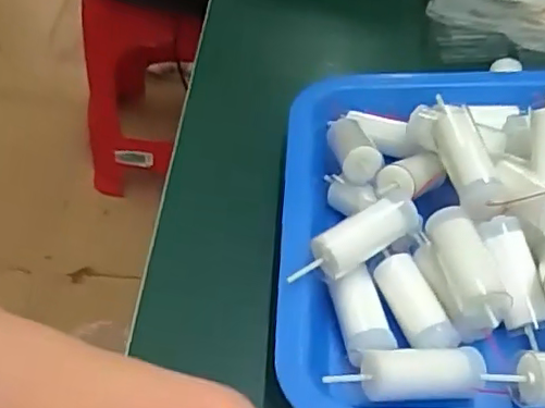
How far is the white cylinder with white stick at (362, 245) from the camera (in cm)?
29.2
